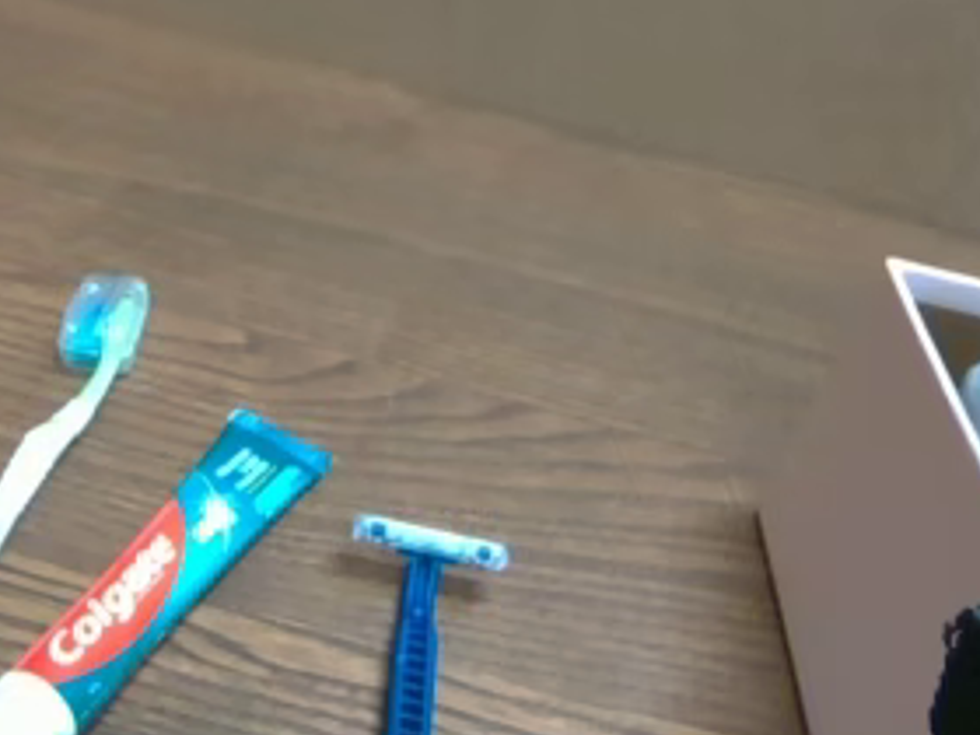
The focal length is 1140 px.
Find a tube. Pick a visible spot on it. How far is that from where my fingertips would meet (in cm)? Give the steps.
Where the fingertips would meet: pixel (378, 647), depth ≈ 9.5 cm
Tube: pixel (260, 467), depth ≈ 33.8 cm
Forward = object depth - fingertip depth = 33.8 - 9.5 = 24.3 cm
Right of the fingertips ≈ -3.7 cm
Down from the fingertips ≈ 3.2 cm
Distance = √(forward² + right² + down²) = √(24.3² + (-3.7)² + 3.2²) = 24.8 cm
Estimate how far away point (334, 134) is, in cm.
55.8
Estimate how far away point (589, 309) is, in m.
0.47
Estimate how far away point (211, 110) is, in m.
0.55
